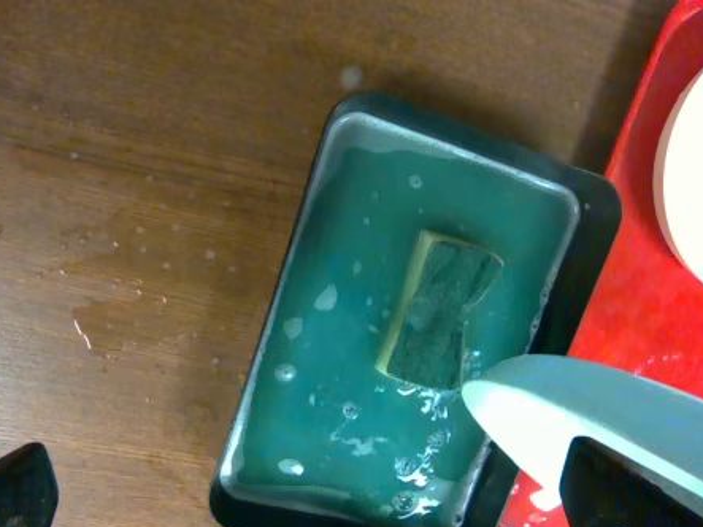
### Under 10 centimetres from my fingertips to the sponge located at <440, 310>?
nope

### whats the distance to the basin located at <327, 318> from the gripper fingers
23.7 centimetres

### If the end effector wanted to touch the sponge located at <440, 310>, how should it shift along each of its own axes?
right by 8.0 centimetres; down by 8.5 centimetres; forward by 21.6 centimetres

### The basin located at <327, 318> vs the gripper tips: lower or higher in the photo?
higher

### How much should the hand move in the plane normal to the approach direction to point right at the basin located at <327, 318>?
right by 0.9 centimetres; down by 9.2 centimetres

